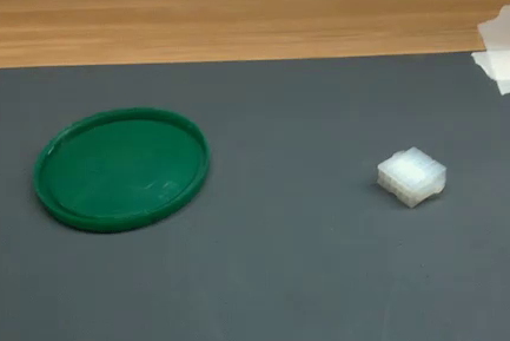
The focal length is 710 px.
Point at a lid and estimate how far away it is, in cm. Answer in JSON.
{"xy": [123, 168], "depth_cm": 37.0}
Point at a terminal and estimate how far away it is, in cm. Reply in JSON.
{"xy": [412, 176], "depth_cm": 34.6}
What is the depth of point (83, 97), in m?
0.421
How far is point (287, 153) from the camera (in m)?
0.379
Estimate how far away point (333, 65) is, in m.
0.436
